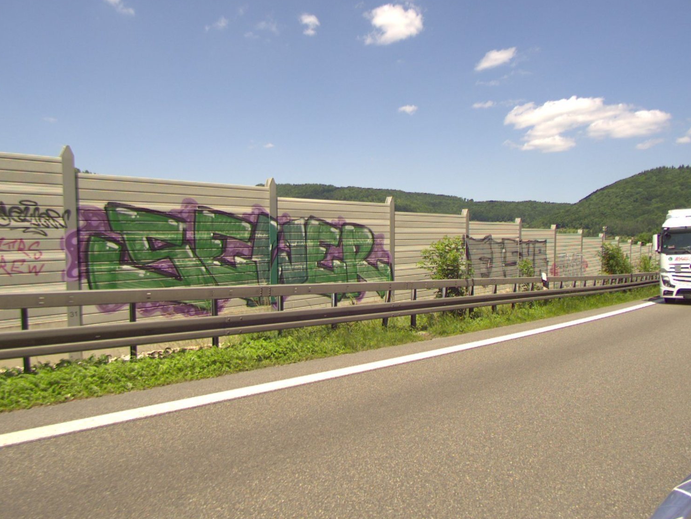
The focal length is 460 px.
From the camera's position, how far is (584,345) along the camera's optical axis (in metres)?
8.90

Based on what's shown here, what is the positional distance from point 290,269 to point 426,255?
15.1ft

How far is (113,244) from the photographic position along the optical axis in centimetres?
767

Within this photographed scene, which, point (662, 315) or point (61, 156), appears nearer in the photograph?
point (61, 156)

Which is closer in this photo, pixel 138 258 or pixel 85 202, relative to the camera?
pixel 85 202

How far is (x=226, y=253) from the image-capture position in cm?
923

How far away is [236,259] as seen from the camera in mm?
9429

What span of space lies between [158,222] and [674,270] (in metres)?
20.6

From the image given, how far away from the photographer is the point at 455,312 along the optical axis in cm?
1274

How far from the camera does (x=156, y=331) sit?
6372 millimetres

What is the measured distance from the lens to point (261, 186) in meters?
9.75

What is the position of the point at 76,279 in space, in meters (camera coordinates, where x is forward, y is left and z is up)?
(7.29, 4.40, -0.31)

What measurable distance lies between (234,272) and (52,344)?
4.19 m

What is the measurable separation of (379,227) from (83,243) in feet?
24.0

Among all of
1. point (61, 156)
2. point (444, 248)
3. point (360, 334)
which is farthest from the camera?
point (444, 248)

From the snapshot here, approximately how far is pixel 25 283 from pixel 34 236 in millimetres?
702

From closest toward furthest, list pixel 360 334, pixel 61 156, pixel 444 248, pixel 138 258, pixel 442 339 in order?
pixel 61 156
pixel 138 258
pixel 360 334
pixel 442 339
pixel 444 248

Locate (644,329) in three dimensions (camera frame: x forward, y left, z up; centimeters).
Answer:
(1140, -708, -161)

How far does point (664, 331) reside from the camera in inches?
437

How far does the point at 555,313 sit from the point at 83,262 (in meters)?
13.3

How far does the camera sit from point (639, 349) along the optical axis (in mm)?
8558

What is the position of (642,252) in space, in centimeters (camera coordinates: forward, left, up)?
(3581, -2207, 55)

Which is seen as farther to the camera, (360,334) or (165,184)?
(360,334)
